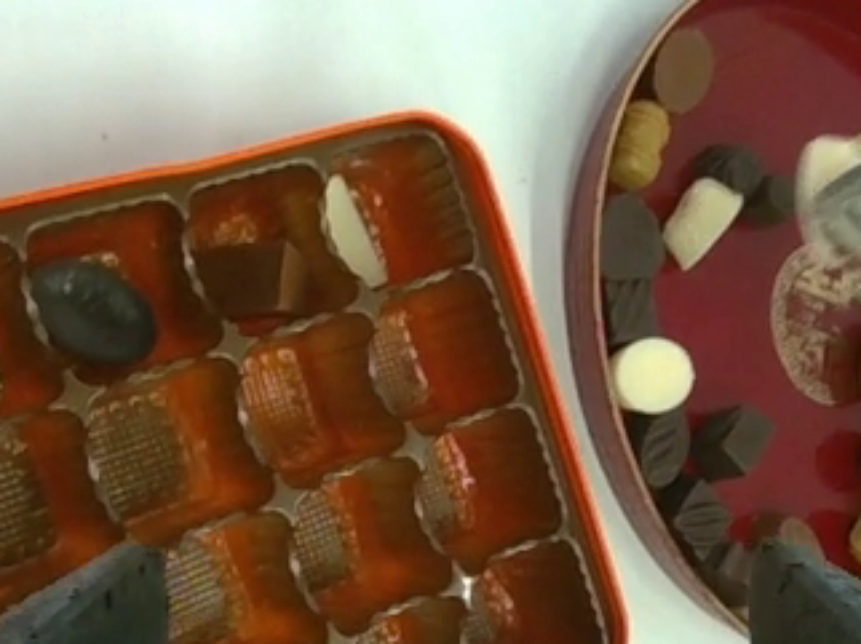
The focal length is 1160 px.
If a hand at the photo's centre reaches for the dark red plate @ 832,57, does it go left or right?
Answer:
right
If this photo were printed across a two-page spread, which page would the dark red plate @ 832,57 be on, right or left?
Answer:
right
